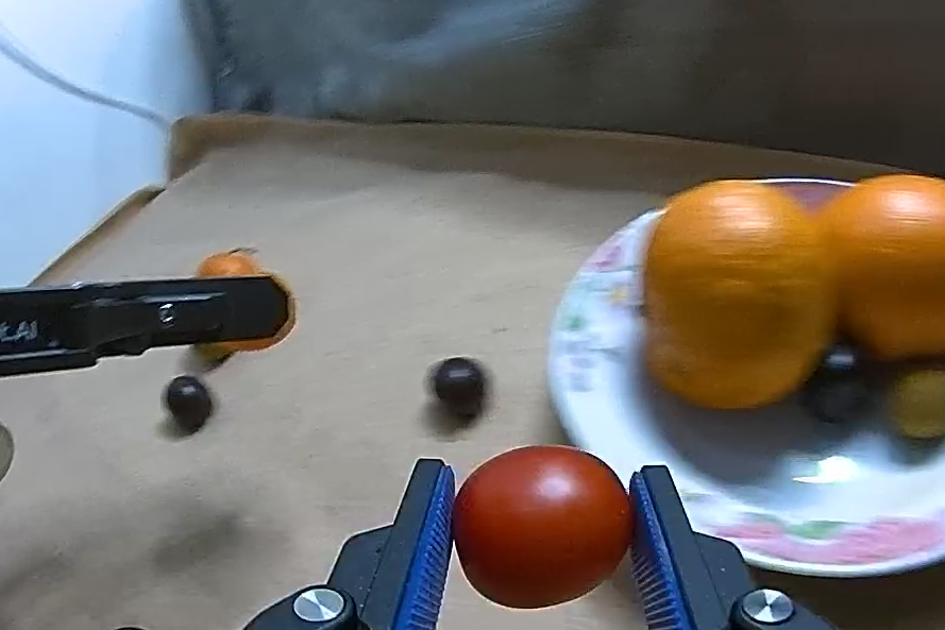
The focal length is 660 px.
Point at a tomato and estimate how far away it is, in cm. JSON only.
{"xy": [543, 520], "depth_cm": 10.6}
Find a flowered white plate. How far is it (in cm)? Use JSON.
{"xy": [815, 500], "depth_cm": 17.9}
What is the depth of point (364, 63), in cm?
39.6
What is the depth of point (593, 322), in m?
0.234
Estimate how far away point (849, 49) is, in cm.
25.0
